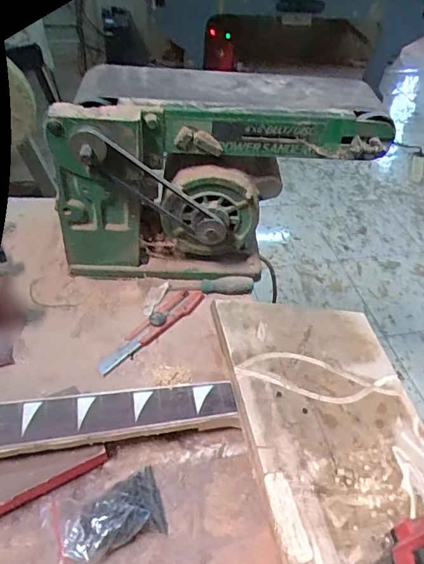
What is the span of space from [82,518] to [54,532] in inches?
1.19

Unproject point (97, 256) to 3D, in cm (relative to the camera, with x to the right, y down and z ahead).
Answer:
(-17.1, -3.8, 67.3)

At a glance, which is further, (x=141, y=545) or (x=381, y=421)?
(x=381, y=421)

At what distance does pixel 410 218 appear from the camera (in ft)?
6.712

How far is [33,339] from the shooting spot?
0.613 m

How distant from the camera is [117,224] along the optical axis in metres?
0.637

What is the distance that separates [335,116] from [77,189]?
0.342 m

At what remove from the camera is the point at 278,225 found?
6.324 feet

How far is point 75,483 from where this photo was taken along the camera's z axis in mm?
485

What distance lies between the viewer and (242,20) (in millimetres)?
2342

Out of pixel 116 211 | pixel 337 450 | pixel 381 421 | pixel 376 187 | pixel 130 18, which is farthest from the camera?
pixel 130 18

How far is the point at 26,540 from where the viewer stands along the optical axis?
0.445 meters

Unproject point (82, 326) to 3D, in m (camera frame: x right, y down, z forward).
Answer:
(-0.181, 0.062, 0.632)

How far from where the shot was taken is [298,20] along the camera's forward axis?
7.568 ft

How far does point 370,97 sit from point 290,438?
446mm

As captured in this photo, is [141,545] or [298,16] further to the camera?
[298,16]

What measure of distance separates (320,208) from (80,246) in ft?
5.137

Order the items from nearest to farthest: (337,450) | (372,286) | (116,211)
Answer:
(337,450) < (116,211) < (372,286)

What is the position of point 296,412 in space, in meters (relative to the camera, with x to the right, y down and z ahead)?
(0.098, 0.152, 0.523)

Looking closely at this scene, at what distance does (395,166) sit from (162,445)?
2218 millimetres

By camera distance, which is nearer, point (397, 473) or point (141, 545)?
point (141, 545)

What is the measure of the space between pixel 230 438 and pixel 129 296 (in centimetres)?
26.3

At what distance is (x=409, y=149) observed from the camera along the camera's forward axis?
2453 millimetres
